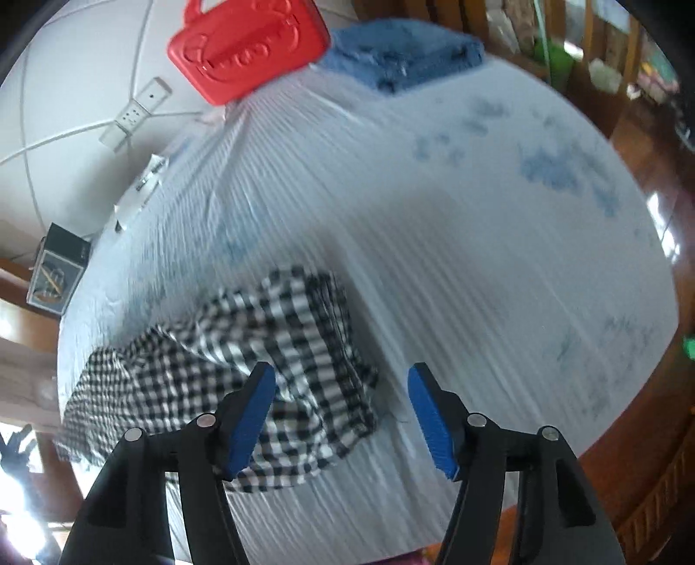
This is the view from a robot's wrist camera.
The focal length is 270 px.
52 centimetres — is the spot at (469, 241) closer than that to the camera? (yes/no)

Yes.

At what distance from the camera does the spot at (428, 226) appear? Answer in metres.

About 0.226 metres.

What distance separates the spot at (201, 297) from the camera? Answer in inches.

About 11.7 inches.

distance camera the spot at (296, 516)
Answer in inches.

About 7.3 inches.

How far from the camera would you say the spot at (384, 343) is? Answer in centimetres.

About 21.1 centimetres.

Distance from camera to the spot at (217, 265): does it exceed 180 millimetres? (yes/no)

Yes.

